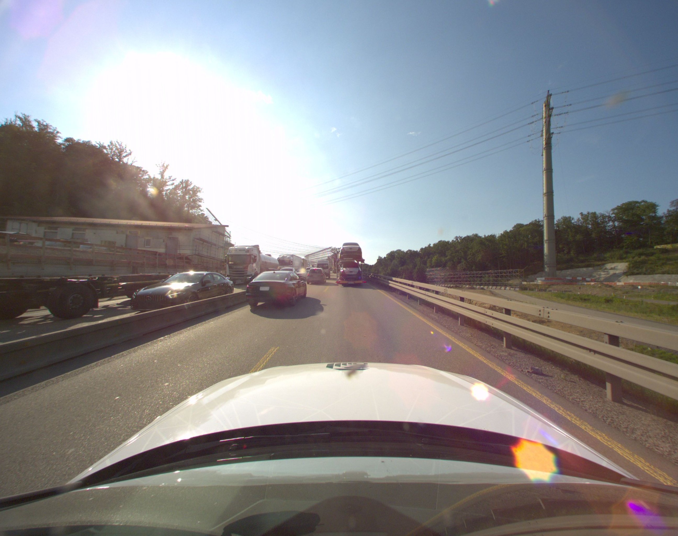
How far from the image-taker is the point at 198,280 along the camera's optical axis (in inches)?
474

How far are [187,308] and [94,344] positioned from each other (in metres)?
2.82

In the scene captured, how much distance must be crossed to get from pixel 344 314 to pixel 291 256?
38589mm

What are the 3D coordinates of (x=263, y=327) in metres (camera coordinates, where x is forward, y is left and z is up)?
(6.66, 2.10, -1.58)

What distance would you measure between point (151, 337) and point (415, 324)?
254 inches

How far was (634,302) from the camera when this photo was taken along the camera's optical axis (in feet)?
221

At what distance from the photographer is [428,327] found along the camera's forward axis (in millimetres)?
6376

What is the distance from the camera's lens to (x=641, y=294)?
78168 mm

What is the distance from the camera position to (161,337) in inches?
229

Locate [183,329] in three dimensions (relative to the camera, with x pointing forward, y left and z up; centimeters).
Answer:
(644, 408, -158)

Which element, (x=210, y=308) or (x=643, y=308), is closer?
(x=210, y=308)

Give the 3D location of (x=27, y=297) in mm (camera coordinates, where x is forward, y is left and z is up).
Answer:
(8301, 10333, -988)

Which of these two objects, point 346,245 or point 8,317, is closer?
point 8,317

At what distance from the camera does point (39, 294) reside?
7460mm

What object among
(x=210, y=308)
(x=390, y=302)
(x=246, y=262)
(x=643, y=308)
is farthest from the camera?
(x=643, y=308)

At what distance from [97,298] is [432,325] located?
36.4 feet

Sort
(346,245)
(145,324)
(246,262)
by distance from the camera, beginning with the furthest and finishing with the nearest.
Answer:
(246,262)
(346,245)
(145,324)

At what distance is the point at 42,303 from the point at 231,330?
6725mm

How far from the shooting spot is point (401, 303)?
1070 cm

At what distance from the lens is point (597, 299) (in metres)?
79.2

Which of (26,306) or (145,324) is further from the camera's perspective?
(26,306)

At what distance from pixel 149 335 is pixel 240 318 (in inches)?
93.7

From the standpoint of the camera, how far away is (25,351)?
12.5ft
